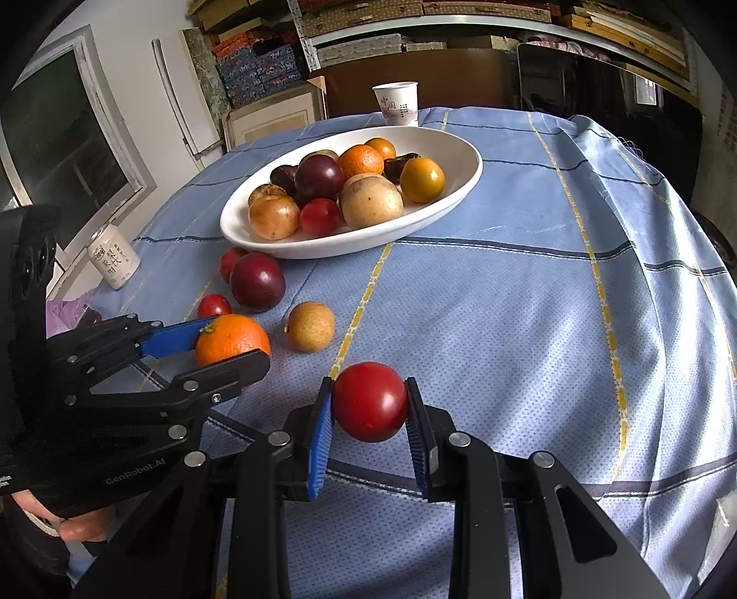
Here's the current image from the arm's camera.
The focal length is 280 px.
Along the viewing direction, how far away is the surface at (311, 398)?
approximately 14.8 cm
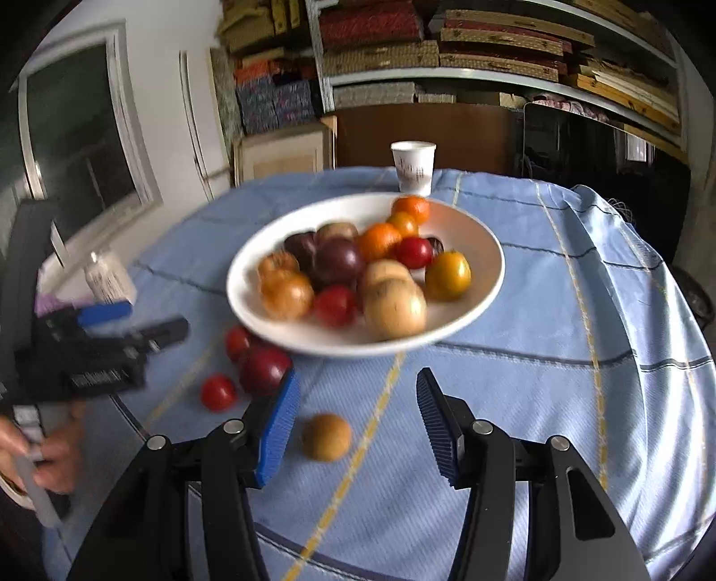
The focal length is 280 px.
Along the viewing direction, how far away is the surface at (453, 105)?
approximately 90.7 cm
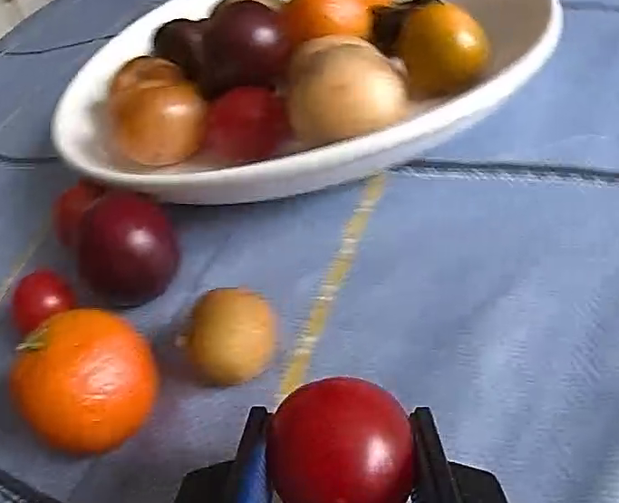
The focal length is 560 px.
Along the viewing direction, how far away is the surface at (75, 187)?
approximately 21.9 cm
